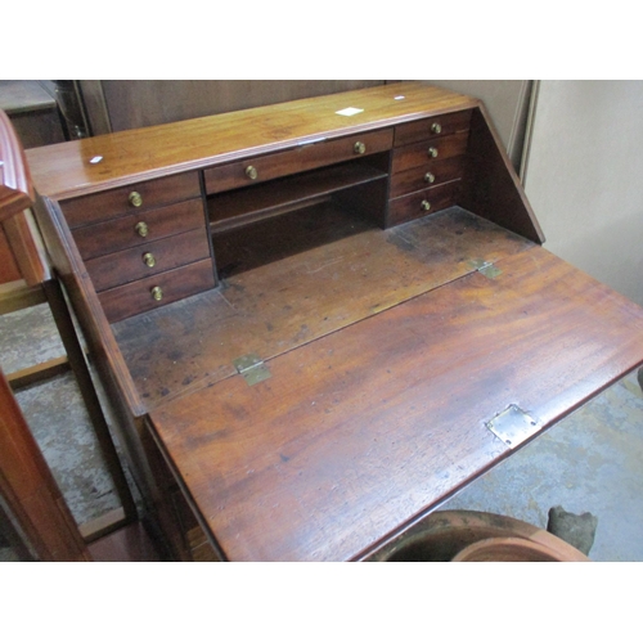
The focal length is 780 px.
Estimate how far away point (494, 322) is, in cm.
137.6
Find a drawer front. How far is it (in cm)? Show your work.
Pixel: (295, 161)
Endpoints: (206, 183), (391, 136)
Apparent span = sqrt((391 - 206)^2 + (183 - 136)^2) = 191 px
Actual span: about 34.4 cm
Distance from the camera = focal length * actual span / apparent span = 780 * 34.4 / 191 = 140.5 cm
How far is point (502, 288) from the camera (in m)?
1.46
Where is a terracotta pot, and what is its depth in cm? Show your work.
Pixel: (475, 540)
Endpoints: (372, 556), (588, 558)
Apparent span = sqrt((588 - 372)^2 + (558 - 556)^2) = 216 px
Actual span: about 34.1 cm
Distance from the camera = focal length * actual span / apparent span = 780 * 34.1 / 216 = 123.1 cm
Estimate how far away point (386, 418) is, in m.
1.20
